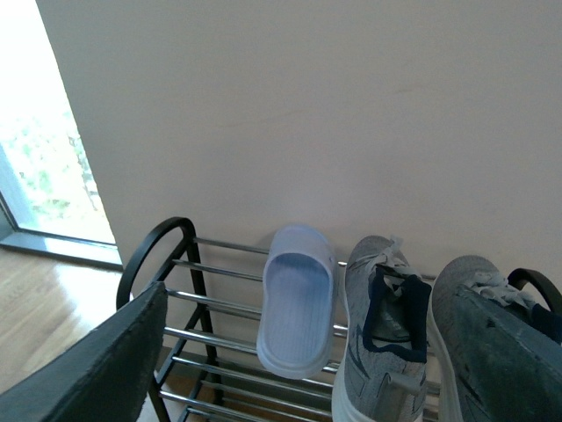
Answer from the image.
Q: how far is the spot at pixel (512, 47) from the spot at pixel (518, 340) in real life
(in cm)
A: 40.9 cm
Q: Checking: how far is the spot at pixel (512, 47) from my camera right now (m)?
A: 0.370 m
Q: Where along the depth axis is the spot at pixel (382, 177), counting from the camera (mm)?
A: 482 mm
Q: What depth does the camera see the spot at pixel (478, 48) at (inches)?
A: 14.9 in
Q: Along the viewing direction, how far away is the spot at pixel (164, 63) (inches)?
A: 18.4 in
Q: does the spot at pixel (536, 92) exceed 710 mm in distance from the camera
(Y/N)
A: N
